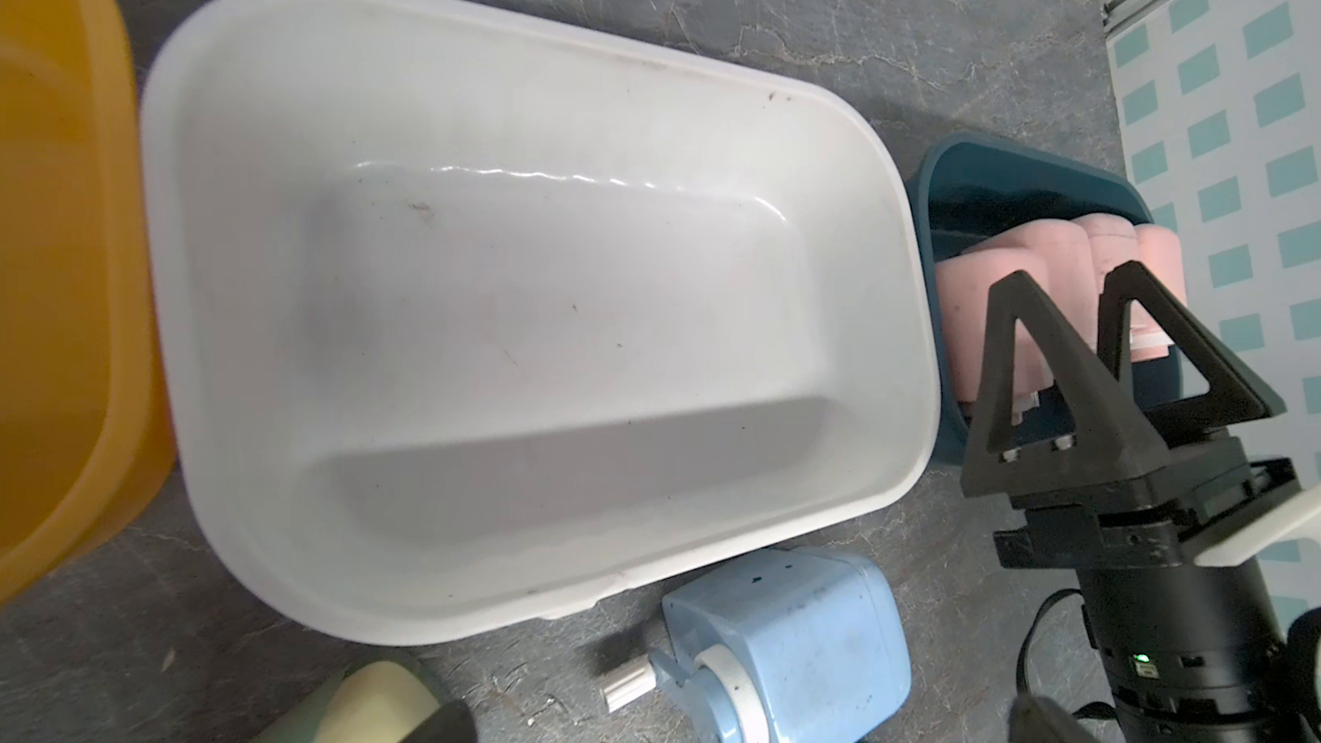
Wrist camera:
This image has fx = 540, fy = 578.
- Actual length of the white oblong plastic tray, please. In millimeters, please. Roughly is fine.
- 246 millimetres
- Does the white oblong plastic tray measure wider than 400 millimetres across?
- no
